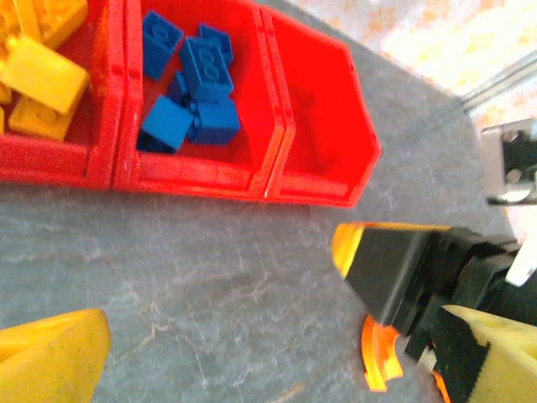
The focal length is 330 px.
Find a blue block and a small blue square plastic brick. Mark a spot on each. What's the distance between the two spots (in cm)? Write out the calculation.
Blue block: at (205, 71), depth ≈ 27.7 cm
Small blue square plastic brick: at (210, 33), depth ≈ 31.2 cm
Gap in the image plane ≈ 5.1 cm
Depth gap = 31.2 − 27.7 = 3.5 cm
Distance = √(gap in the image plane² + depth gap²) = √(5.1² + 3.5²) = 6.2 cm
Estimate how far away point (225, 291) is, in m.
0.27
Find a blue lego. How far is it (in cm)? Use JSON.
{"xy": [178, 92], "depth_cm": 28.4}
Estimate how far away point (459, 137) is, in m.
0.67
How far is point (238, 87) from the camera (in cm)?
31.2
